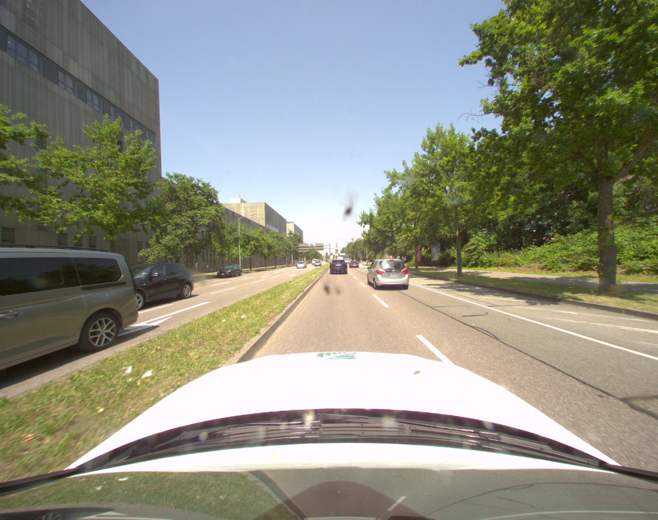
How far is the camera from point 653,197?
14756mm

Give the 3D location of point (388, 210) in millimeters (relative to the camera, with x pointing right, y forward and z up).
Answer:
(6253, 27972, 5371)

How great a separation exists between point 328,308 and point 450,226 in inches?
490

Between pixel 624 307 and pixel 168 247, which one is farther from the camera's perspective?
pixel 168 247

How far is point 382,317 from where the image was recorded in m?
6.56

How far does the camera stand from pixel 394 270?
11768mm

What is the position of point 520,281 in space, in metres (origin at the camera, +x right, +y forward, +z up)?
(10.18, 13.46, -1.24)

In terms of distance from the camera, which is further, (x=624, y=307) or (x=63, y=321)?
(x=624, y=307)

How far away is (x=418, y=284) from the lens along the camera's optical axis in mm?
14813

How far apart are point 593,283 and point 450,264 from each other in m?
24.3

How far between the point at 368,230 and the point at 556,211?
38.3 metres

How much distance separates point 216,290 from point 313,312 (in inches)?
377

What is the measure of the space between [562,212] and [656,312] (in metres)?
20.0

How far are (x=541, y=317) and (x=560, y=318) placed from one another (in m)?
0.39

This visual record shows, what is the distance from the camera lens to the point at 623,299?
746 cm

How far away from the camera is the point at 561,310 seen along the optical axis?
22.7 feet

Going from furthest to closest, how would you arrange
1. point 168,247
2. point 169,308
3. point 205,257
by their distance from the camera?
point 205,257 > point 168,247 > point 169,308

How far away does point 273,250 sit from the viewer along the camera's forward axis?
56790 mm

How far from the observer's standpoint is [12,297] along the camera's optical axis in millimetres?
3217

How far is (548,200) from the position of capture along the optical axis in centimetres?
2576

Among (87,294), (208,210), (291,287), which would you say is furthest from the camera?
(208,210)

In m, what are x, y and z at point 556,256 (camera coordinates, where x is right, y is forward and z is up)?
(16.20, 17.93, 0.12)

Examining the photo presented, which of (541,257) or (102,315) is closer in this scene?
(102,315)
